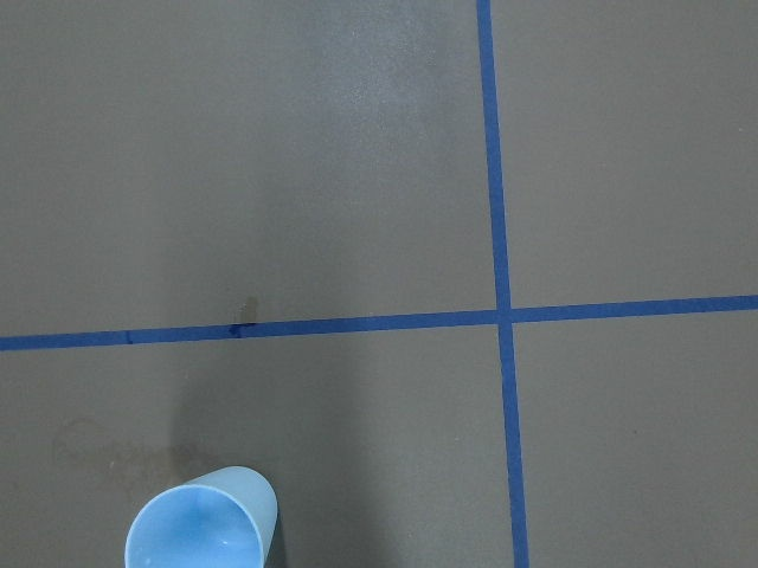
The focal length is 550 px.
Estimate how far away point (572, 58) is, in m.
0.387
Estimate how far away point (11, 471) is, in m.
0.382
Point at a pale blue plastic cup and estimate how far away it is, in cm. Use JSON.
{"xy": [214, 521], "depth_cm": 36.5}
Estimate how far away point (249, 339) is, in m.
0.383
